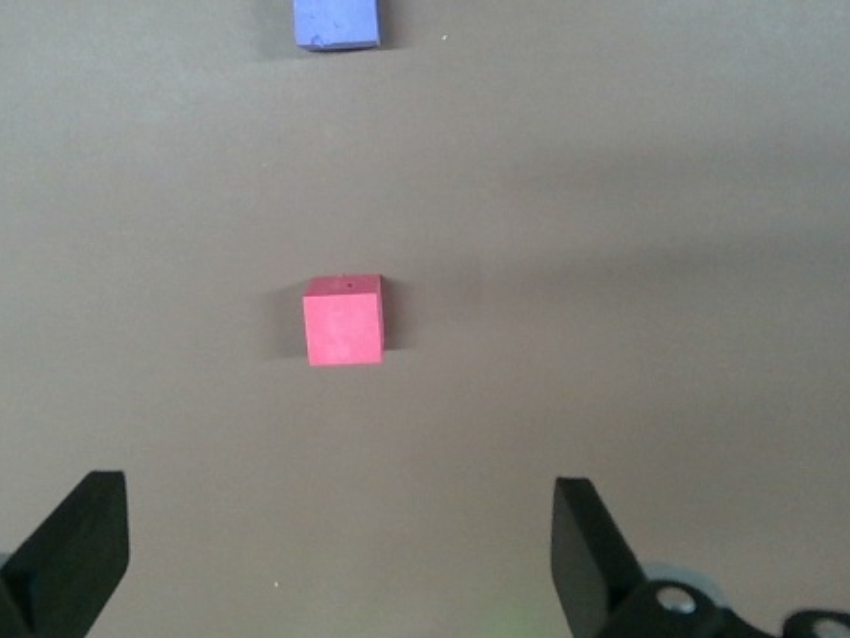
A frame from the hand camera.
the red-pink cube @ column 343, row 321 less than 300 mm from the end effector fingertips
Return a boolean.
false
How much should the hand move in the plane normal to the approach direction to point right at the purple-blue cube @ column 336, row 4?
left: 27 mm; up: 207 mm
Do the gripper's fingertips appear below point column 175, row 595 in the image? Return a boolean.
false
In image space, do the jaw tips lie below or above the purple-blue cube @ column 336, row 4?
below
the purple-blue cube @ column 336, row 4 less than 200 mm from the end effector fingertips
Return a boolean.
false
